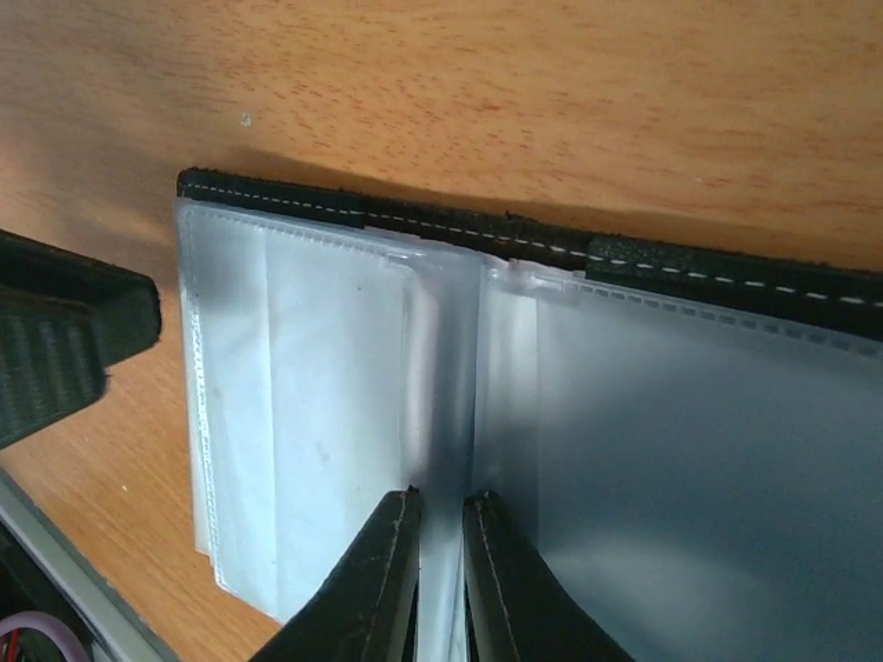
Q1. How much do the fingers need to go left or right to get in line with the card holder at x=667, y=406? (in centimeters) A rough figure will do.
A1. 3 centimeters to the right, more or less.

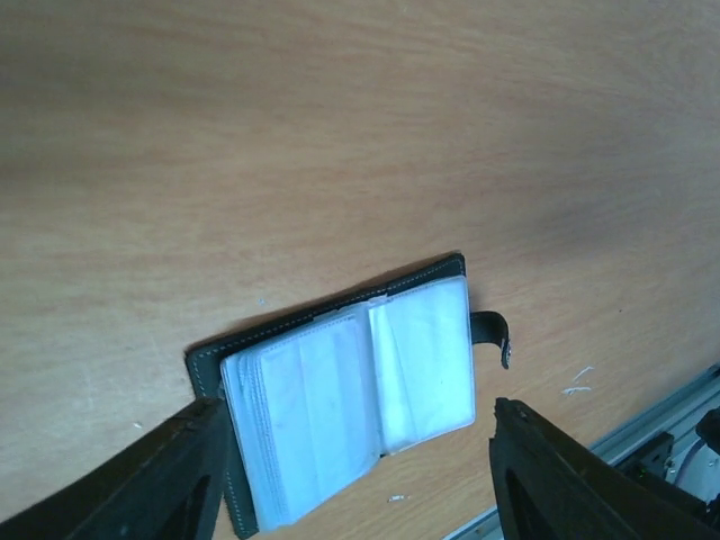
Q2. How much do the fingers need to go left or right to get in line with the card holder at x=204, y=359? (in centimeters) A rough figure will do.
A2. 6 centimeters to the left, more or less.

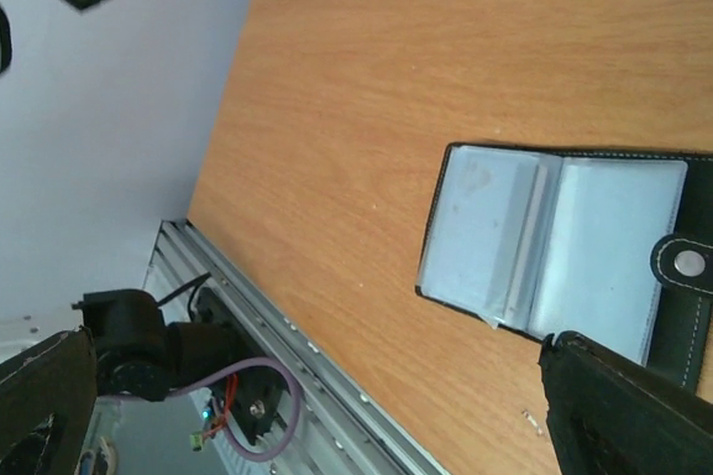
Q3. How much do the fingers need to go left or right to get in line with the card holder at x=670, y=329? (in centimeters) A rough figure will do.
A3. 15 centimeters to the right, more or less.

